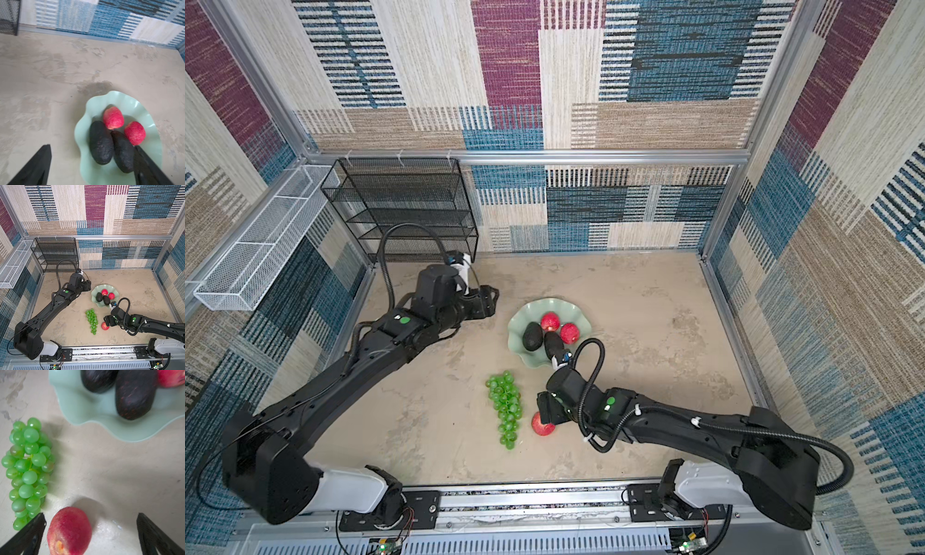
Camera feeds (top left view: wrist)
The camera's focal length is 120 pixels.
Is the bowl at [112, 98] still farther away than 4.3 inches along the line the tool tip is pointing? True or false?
true

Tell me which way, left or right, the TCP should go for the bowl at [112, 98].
right

